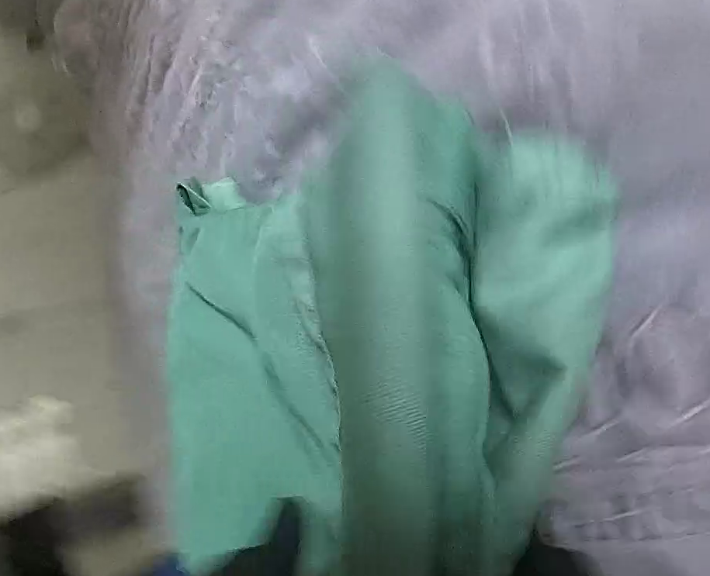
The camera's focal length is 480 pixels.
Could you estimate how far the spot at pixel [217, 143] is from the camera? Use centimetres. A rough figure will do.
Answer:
About 36 cm.
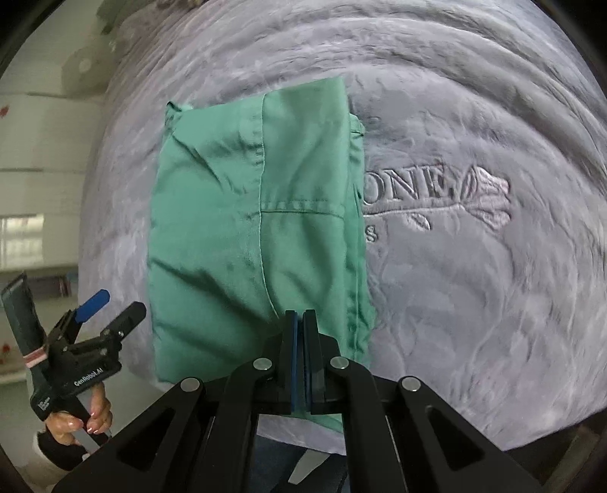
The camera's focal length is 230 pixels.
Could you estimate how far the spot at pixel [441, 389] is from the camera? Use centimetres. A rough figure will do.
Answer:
About 13 cm.
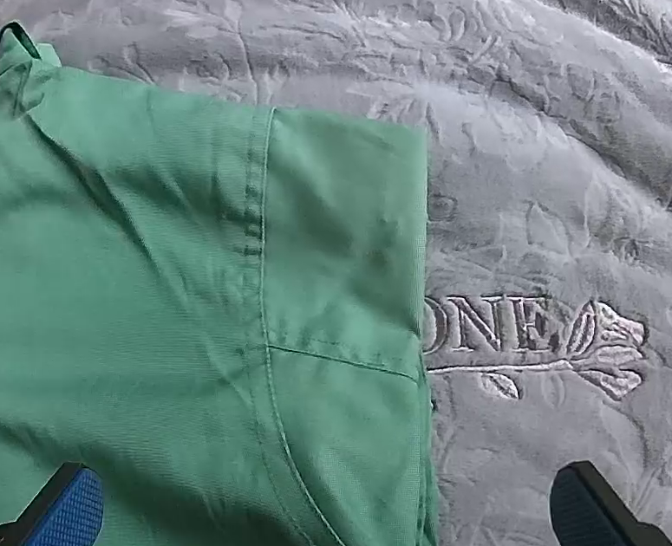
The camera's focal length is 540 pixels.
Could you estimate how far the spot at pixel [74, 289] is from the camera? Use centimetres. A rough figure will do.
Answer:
About 23 cm.
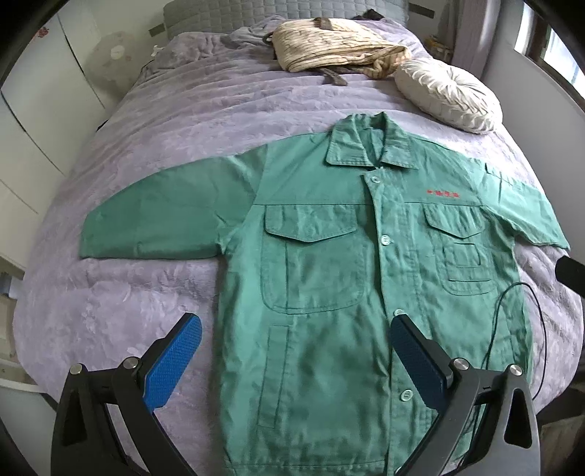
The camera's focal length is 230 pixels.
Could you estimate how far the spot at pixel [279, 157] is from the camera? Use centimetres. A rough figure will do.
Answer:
About 34 cm.
